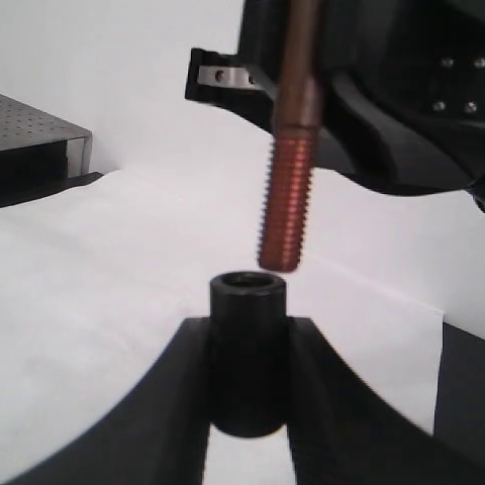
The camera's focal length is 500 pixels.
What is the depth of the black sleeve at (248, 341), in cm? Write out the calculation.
True size ≈ 3.5 cm
Edges: (248, 272), (248, 437)
Size in pixels = 437 − 272 = 165 px
Depth = focal length × true size / size in pixels = 500 × 3.5 / 165 = 10.6 cm
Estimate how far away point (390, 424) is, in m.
0.073
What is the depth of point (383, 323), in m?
0.643
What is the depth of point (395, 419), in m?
0.075
